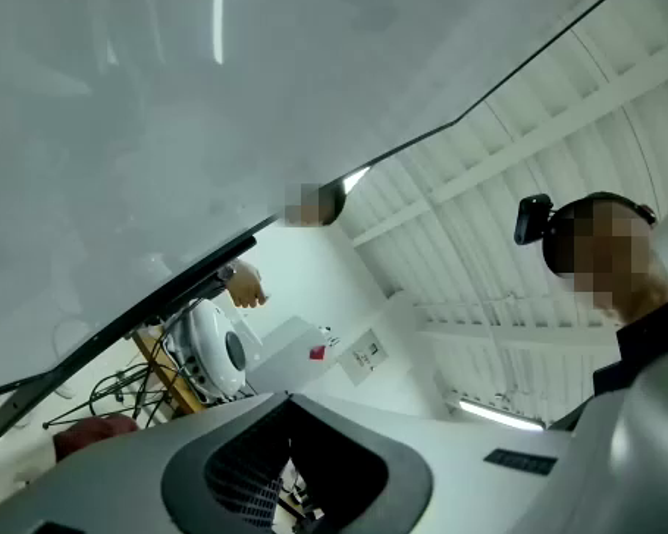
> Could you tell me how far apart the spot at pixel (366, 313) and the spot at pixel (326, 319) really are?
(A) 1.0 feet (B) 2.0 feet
(B)
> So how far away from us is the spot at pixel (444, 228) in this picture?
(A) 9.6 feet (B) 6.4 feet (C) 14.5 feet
(B)
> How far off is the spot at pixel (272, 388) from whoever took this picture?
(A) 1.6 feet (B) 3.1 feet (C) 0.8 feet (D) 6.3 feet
(D)
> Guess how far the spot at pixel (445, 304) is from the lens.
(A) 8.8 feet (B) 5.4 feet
(A)
